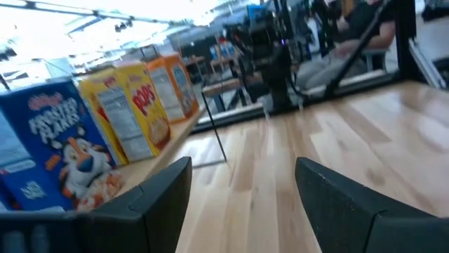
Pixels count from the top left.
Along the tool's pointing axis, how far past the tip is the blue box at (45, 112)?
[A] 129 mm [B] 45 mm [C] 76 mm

[C]

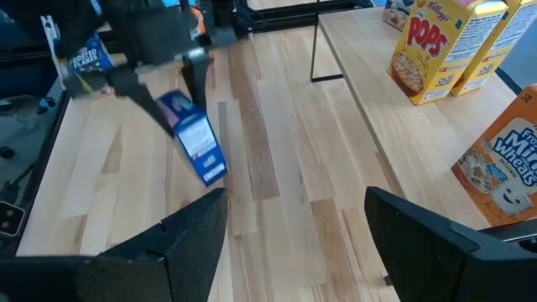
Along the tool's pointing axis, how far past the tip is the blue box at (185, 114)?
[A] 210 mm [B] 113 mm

[A]

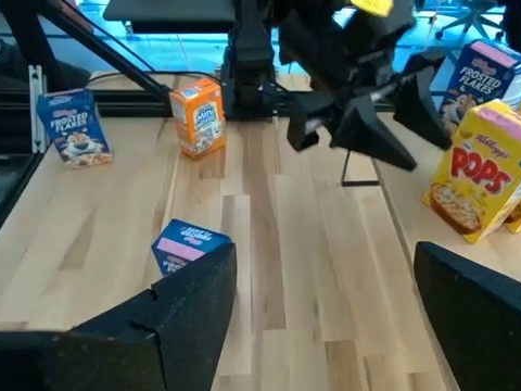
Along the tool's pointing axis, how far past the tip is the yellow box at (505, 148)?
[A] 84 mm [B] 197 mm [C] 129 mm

[B]

